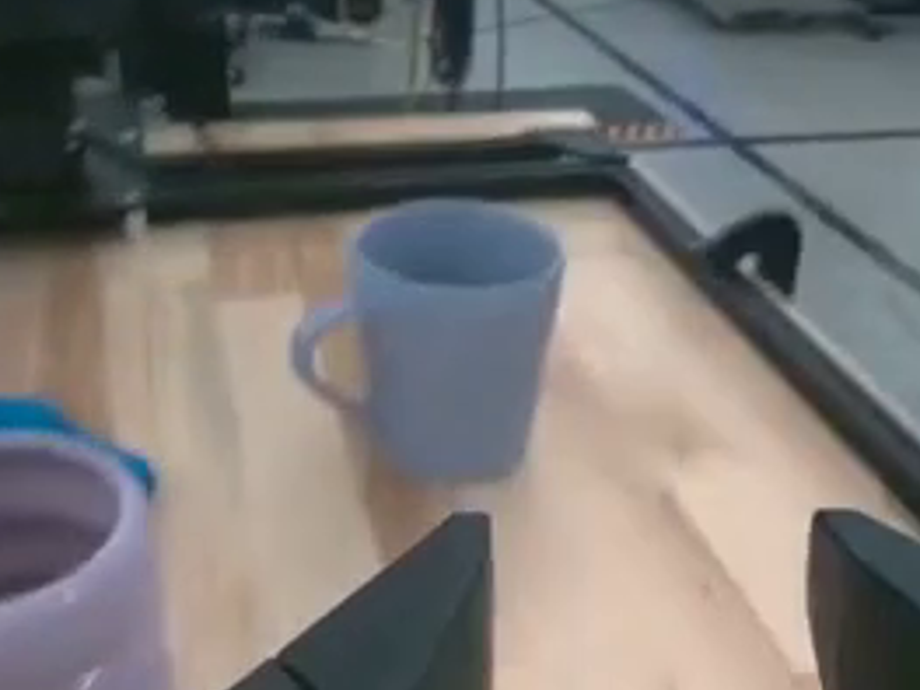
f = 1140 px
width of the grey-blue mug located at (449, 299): 9.5 cm
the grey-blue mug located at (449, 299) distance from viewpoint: 43.2 cm
